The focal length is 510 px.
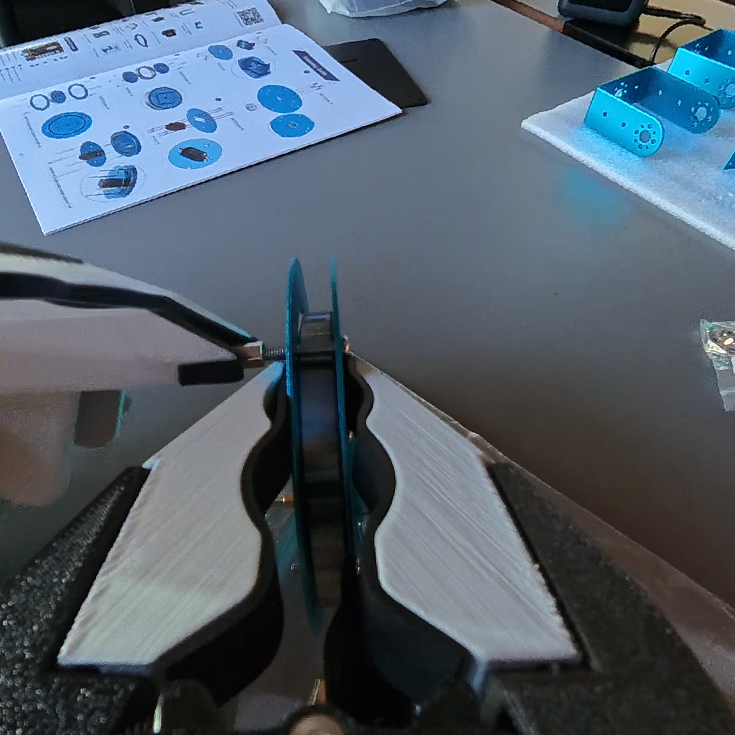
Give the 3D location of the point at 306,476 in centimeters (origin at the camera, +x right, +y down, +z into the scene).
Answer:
(-1.5, 2.6, 11.6)

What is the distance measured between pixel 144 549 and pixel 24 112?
494 millimetres

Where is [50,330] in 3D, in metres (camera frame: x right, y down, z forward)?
(-0.072, -0.008, 0.110)

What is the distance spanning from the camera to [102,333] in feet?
0.38

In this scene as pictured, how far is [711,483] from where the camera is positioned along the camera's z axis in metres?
0.24

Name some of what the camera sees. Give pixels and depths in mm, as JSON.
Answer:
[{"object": "white foam sheet", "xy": [652, 175], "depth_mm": 385}, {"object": "open instruction booklet", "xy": [175, 101], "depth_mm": 440}, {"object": "grey table", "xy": [473, 229], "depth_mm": 350}, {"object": "blue round disc assembly", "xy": [296, 307], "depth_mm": 138}, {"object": "standoff", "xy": [256, 354], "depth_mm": 133}]

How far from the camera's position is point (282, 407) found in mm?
115

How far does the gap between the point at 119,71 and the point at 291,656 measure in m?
0.51

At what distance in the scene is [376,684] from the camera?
175 mm

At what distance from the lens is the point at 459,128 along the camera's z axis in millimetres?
429

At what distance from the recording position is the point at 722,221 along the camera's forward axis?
353mm

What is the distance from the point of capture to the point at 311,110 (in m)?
0.44

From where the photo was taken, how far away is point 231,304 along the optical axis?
0.986 feet
